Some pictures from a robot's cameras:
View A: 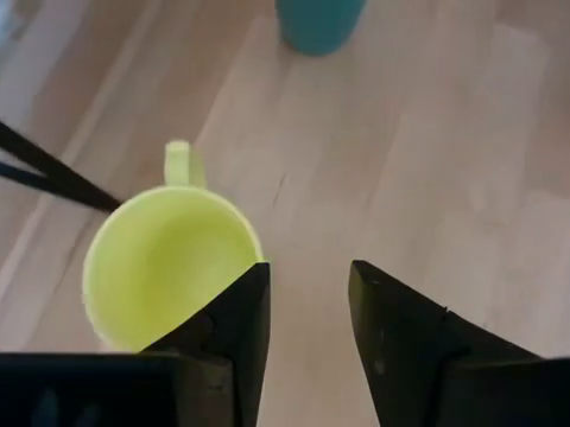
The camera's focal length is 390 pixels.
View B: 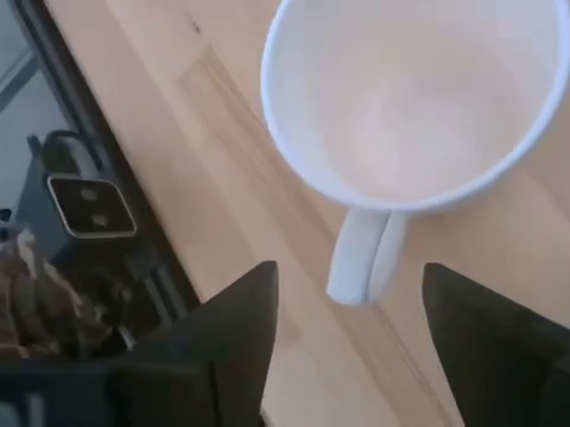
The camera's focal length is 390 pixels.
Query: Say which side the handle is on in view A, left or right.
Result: left
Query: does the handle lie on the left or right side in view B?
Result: right
